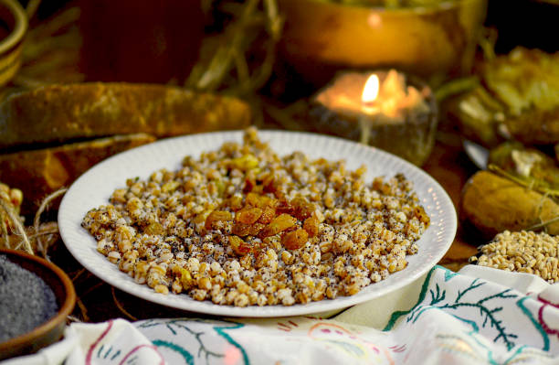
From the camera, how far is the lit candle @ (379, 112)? 68 centimeters
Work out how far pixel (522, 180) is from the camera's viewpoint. 62 centimeters
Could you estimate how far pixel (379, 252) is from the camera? 55 centimeters
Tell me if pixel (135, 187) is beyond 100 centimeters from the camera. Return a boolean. False
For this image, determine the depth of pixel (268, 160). 64 centimeters
